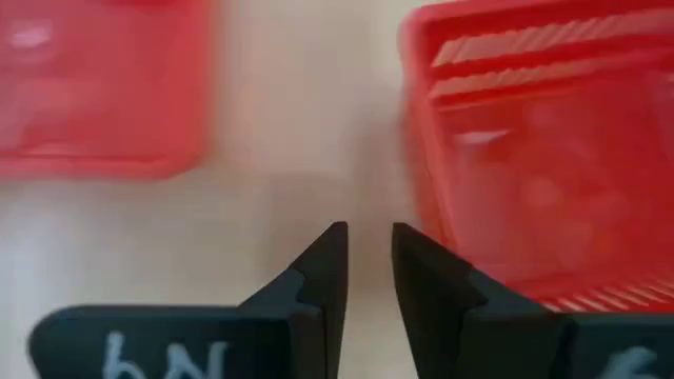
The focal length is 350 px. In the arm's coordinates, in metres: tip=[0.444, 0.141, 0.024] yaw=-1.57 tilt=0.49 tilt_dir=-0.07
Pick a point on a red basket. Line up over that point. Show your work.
Red basket: pixel (539, 75)
Spot straight below the gripper: (361, 246)
Error right in the image ≈ 0.068 m
Error up in the image ≈ 0.066 m
Image right, in the arm's axes = (cos(yaw), sin(yaw)) = (cos(-1.57), sin(-1.57)) = (0.001, -1.000)
Image up, in the arm's axes = (-sin(yaw), cos(yaw)) = (1.000, 0.001)
Move = error right × image right + error up × image up = 0.068 × (0.001, -1.000) + 0.066 × (1.000, 0.001) = (0.066, -0.068) m
Goal = tip + move = (0.444, 0.141) + (0.066, -0.068) = (0.510, 0.073) m
Distance to move = √(0.066² + (-0.068)²) = 0.095 m
Lined up to begin with (within 0.02 m)? 0.095 ≥ 0.02, so no
